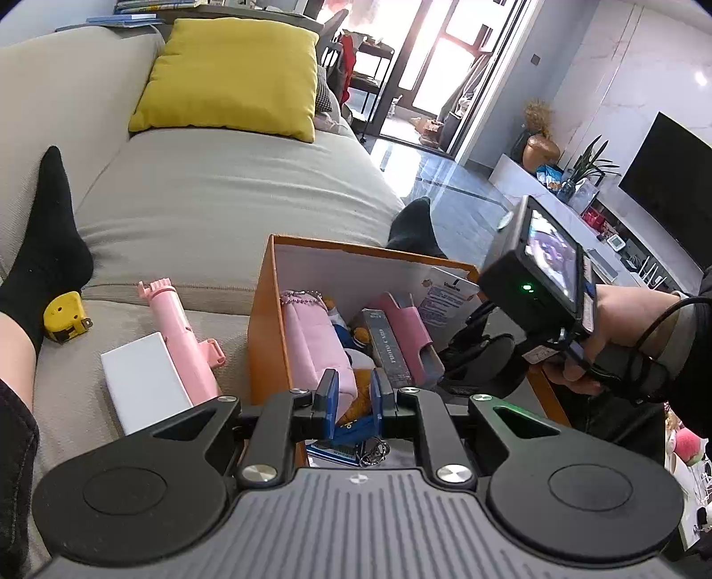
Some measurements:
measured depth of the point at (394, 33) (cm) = 208.3
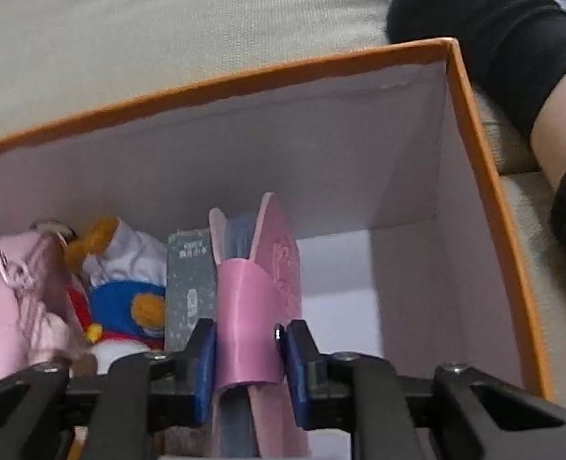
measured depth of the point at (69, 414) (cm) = 8.3
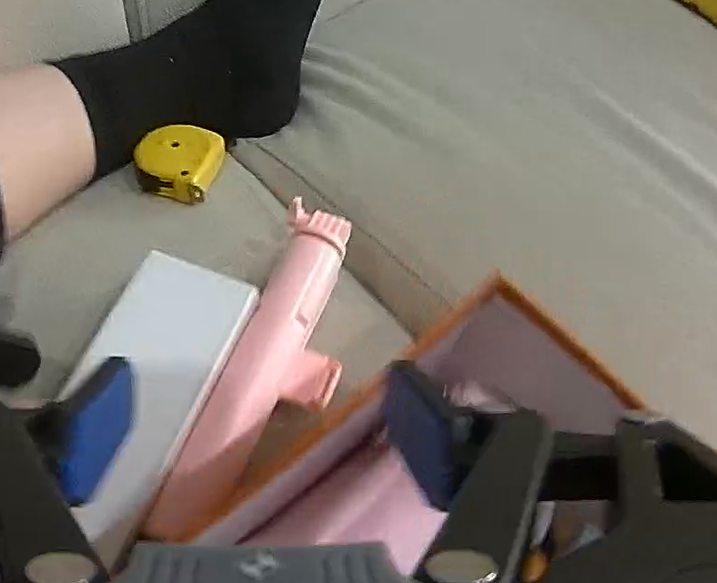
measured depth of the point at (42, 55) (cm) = 39.4
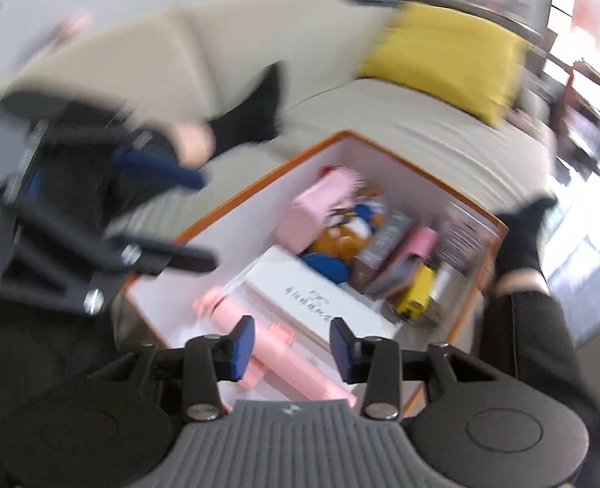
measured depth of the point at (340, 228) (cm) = 32.8
